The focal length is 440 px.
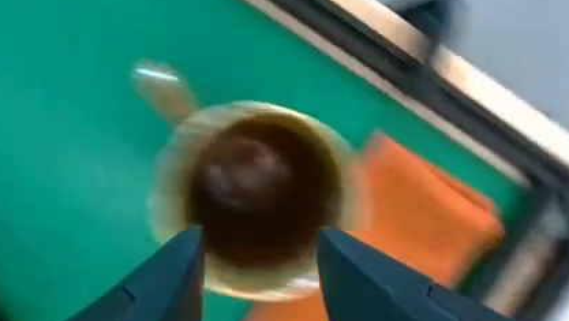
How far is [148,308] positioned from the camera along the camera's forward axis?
0.206 ft

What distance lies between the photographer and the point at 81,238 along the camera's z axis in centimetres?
32.5

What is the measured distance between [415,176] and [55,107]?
0.912 ft

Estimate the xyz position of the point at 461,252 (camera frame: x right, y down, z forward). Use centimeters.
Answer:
(14.3, 7.5, 37.7)

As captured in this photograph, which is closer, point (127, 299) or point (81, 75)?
point (127, 299)

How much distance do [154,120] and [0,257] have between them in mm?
160

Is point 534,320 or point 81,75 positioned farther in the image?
point 534,320

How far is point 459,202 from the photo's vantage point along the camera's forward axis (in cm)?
36.3

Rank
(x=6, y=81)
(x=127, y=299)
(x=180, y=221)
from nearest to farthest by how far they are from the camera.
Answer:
(x=127, y=299)
(x=180, y=221)
(x=6, y=81)

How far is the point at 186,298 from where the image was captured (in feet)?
0.24

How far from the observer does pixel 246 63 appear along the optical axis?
333 mm

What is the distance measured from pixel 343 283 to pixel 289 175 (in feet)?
0.76

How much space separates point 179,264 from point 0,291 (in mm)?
323

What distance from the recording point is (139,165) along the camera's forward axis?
329 millimetres

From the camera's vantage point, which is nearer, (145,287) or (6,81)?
(145,287)

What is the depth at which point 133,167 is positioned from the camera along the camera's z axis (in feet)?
1.08

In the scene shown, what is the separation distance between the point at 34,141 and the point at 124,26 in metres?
0.11

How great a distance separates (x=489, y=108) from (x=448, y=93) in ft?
0.12

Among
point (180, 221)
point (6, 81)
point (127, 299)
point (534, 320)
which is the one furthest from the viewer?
point (534, 320)

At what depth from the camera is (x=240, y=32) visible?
33.0 cm

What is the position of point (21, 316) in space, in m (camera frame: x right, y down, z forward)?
(-0.207, 0.123, 0.322)

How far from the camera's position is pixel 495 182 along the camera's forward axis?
37.8 centimetres

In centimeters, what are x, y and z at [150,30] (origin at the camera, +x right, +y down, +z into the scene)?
(-9.8, -9.5, 31.7)
